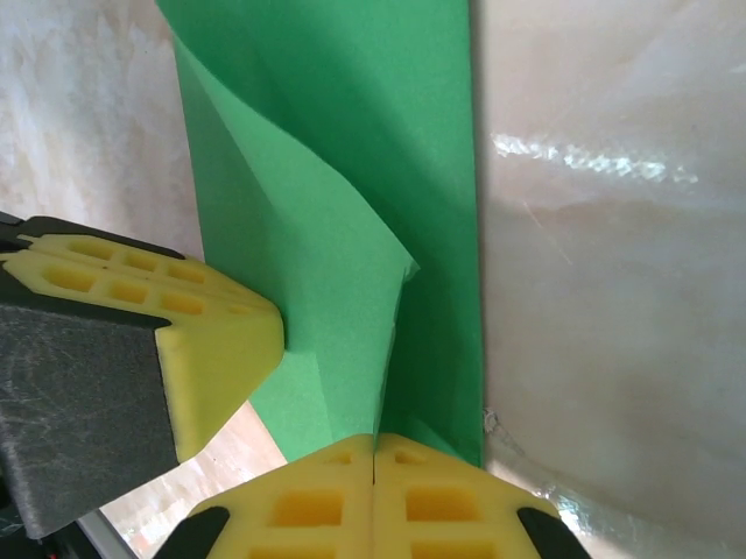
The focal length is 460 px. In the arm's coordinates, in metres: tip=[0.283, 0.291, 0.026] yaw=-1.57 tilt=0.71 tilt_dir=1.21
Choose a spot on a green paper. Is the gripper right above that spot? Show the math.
Green paper: at (364, 80)
Spot straight below the gripper: (415, 428)
Error right in the picture ≈ -0.010 m
Error up in the picture ≈ 0.075 m
Picture right, in the arm's axes = (cos(yaw), sin(yaw)) = (cos(-1.57), sin(-1.57)) = (0.001, -1.000)
Picture up, in the arm's axes = (-sin(yaw), cos(yaw)) = (1.000, 0.001)
Move = error right * picture right + error up * picture up = -0.010 * (0.001, -1.000) + 0.075 * (1.000, 0.001) = (0.075, 0.010) m
New position = tip + move = (0.283, 0.291) + (0.075, 0.010) = (0.358, 0.301) m
Distance to move = sqrt(0.075^2 + 0.010^2) = 0.076 m
Lined up (within 0.02 m)? 0.076 >= 0.02, so no
